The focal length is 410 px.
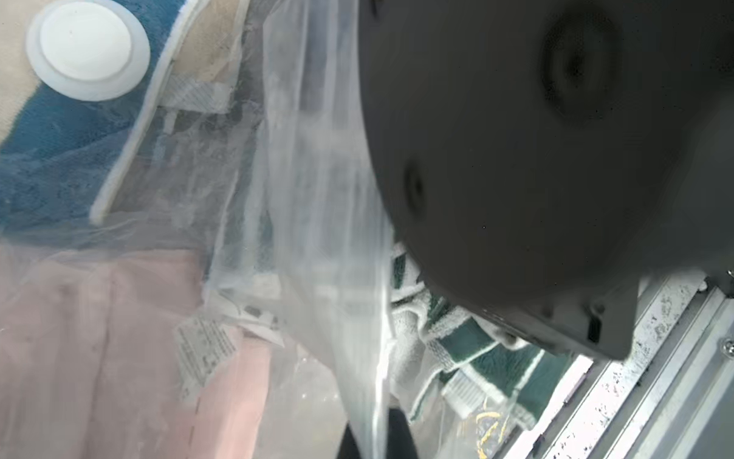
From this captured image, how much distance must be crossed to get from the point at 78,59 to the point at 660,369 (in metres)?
0.392

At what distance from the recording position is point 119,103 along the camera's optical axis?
225 mm

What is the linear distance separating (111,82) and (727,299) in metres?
0.413

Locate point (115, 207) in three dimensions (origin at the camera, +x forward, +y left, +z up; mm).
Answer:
(223, 134, 12)

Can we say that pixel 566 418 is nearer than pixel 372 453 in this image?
No

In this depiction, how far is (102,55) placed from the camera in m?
0.225

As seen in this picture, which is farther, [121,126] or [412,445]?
[121,126]

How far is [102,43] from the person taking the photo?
22.6 cm

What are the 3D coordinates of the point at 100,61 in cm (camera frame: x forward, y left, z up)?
(22.5, 14.6, 8.7)

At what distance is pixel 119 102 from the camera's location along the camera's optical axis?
225 mm

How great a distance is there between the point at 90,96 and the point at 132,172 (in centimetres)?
4.3

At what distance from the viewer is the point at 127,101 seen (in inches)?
8.88

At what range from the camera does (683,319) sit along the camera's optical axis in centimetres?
27.3

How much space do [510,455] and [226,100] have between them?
10.19 inches

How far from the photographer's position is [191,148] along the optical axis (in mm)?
237

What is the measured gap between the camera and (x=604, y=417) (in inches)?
10.03

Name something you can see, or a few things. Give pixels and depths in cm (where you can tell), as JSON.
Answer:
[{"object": "round white valve cap", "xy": [86, 47], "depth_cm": 22.6}, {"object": "vacuum bag", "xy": [324, 236]}]

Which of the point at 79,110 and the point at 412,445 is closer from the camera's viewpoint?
the point at 412,445
